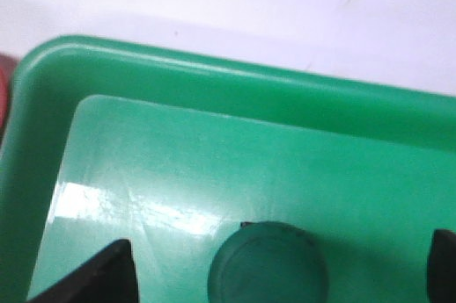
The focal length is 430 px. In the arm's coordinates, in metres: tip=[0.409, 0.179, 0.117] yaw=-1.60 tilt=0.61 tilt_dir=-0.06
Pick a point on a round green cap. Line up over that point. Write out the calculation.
Round green cap: pixel (268, 284)
Going straight down, the gripper lands at: (287, 267)
Offset right in the image ~ -0.007 m
Offset up in the image ~ -0.005 m
Image right, in the arm's axes = (cos(yaw), sin(yaw)) = (cos(-1.60), sin(-1.60)) = (-0.029, -1.000)
Image up, in the arm's axes = (-sin(yaw), cos(yaw)) = (1.000, -0.029)
Move = offset right * image right + offset up * image up = -0.007 * (-0.029, -1.000) + (-0.005) * (1.000, -0.029) = (-0.005, 0.007) m
Target = tip + move = (0.409, 0.179) + (-0.005, 0.007) = (0.404, 0.186) m
Distance to move = sqrt((-0.005)**2 + 0.007**2) = 0.009 m
Lined up already (within 0.02 m)? 0.009 < 0.02, so yes
